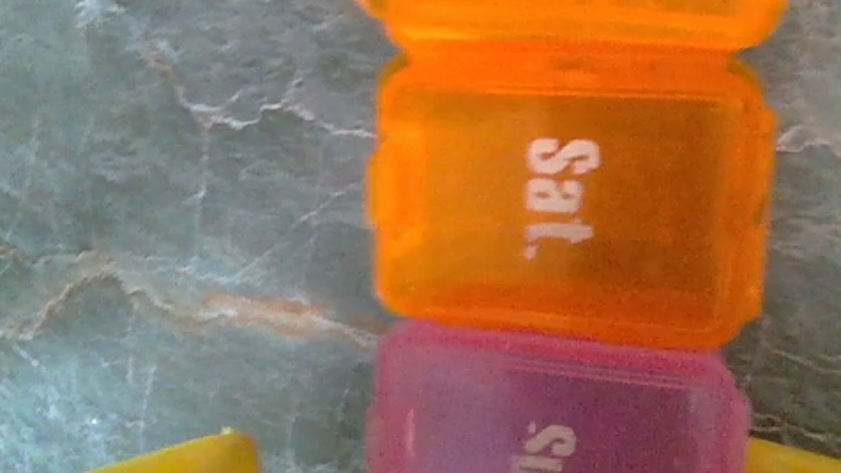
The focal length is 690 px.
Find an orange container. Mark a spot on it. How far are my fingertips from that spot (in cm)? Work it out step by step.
Where the fingertips would meet: pixel (488, 469), depth ≈ 9.3 cm
Orange container: pixel (562, 189), depth ≈ 6.5 cm
Ahead = object depth - fingertip depth = 6.5 - 9.3 = -2.8 cm
Right of the fingertips ≈ 0.7 cm
Down from the fingertips ≈ -3.7 cm
Distance = √(ahead² + right² + down²) = √((-2.8)² + 0.7² + (-3.7)²) = 4.7 cm
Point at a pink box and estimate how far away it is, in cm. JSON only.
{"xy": [543, 454], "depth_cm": 6.9}
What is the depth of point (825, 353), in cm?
8.7
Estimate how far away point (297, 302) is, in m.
0.10
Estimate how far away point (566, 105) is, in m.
0.06
